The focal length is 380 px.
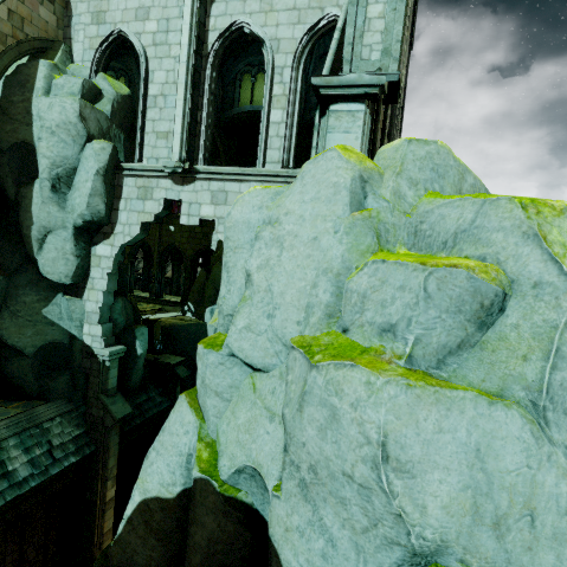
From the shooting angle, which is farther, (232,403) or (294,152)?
(294,152)

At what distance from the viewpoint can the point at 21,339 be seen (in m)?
12.6

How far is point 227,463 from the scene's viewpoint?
583 cm

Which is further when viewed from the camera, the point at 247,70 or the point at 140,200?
the point at 247,70

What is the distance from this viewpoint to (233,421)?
6.07 metres

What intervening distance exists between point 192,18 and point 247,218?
900 centimetres

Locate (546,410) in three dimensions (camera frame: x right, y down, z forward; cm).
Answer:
(242, 117, 348)

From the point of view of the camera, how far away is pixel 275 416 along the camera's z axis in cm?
536

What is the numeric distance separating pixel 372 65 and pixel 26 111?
11.8 meters

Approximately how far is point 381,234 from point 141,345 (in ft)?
41.2

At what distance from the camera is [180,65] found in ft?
39.0

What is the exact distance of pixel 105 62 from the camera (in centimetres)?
1353

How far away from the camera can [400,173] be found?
5599 mm

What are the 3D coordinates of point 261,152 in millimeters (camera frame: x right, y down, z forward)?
(-700, -4078, 11839)

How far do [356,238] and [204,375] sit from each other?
11.2 feet

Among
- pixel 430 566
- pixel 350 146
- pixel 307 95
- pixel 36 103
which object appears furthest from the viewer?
pixel 307 95

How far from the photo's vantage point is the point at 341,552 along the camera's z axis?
3838 mm

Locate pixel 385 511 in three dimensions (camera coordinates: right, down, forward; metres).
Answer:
(0.93, 2.10, 3.44)

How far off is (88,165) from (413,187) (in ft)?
36.2

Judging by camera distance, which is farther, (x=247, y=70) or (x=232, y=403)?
(x=247, y=70)

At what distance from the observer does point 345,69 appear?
21.1ft

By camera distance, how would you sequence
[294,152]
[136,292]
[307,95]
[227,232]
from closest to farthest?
[227,232] → [294,152] → [307,95] → [136,292]

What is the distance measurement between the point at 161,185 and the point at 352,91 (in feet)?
27.2
